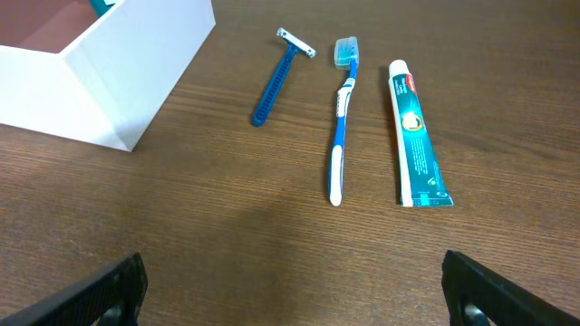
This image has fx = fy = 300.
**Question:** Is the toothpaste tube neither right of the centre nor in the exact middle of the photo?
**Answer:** no

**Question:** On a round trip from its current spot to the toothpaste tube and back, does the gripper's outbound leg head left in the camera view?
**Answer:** no

